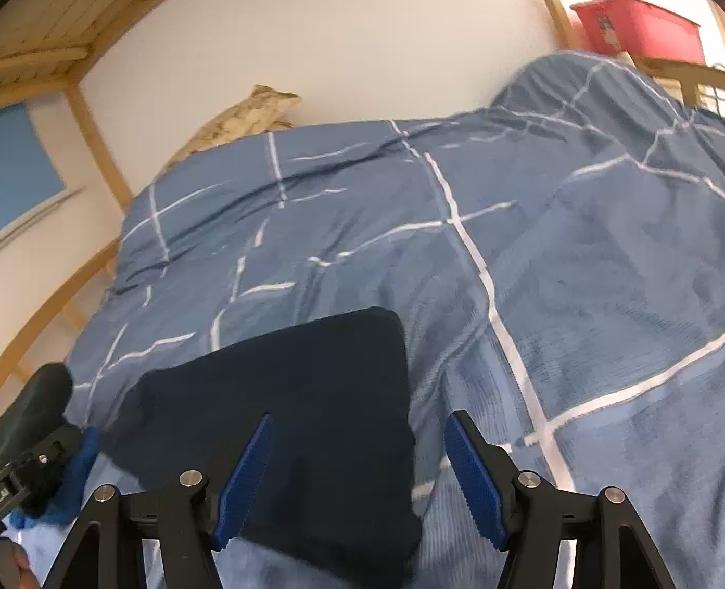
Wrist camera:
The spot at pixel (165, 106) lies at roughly 91.5 centimeters from the camera.
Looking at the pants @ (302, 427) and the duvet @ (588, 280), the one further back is the duvet.
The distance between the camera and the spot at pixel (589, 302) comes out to 18.7 centimeters.
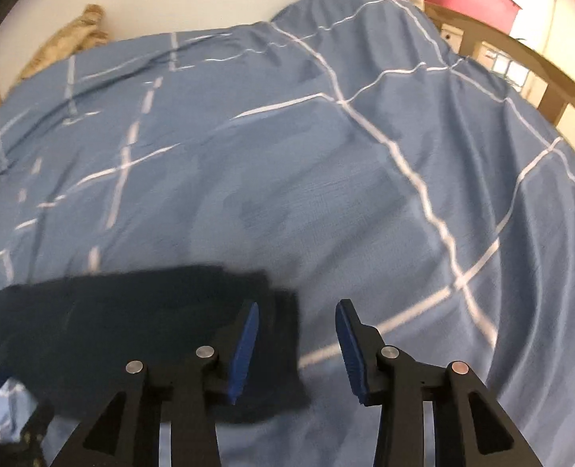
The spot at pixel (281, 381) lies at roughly 13.7 centimeters from the camera.
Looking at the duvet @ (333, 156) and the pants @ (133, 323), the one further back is the duvet.
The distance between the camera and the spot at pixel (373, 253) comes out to 17.2 centimeters.
